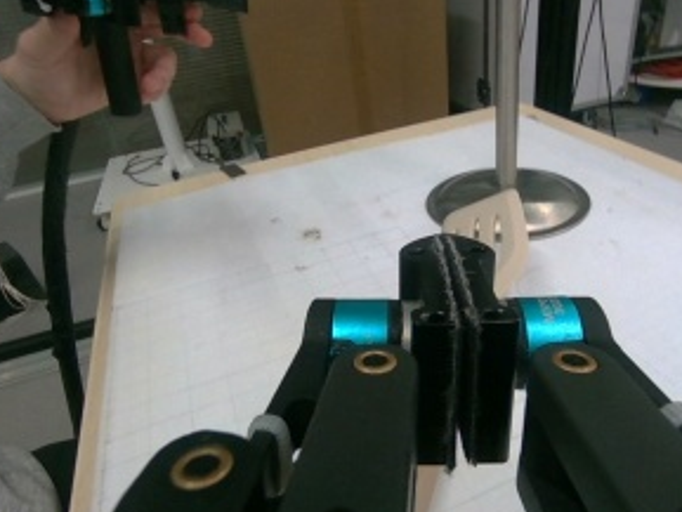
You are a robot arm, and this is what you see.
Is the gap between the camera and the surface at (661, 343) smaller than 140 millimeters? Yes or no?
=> no
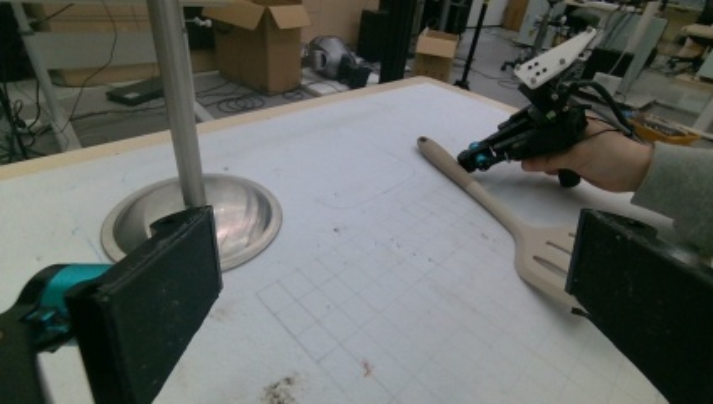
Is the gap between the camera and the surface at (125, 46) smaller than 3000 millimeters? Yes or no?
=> yes
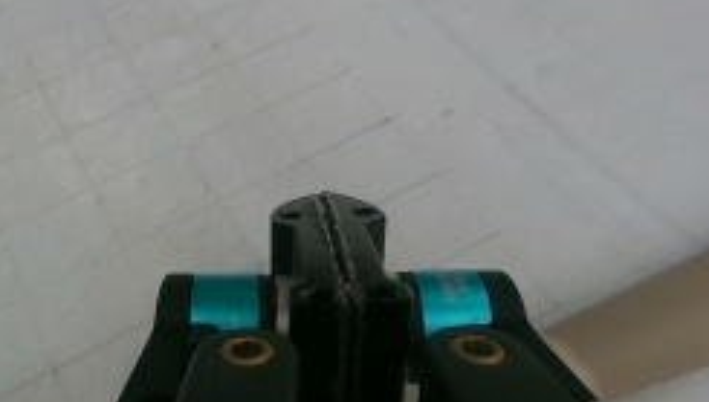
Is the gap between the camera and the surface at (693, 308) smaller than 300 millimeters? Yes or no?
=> yes
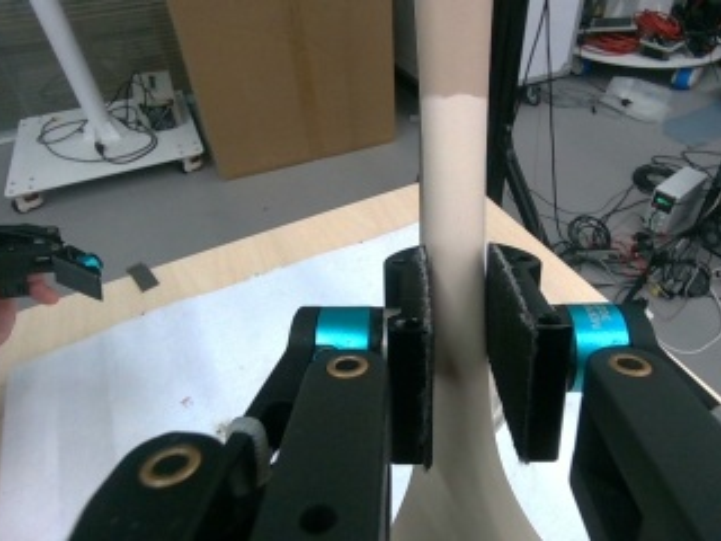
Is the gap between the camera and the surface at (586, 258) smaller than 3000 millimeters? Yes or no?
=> yes
